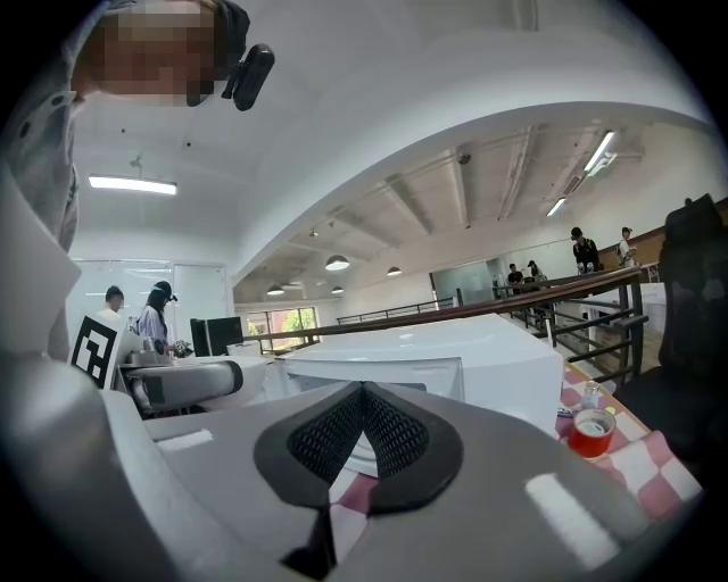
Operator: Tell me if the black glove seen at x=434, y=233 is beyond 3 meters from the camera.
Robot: I don't see a black glove.
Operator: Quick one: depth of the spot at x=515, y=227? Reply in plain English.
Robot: The spot at x=515, y=227 lies at roughly 3.79 meters from the camera.
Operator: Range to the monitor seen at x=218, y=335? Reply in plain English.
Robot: The estimated depth of the monitor seen at x=218, y=335 from the camera is 1.36 meters.
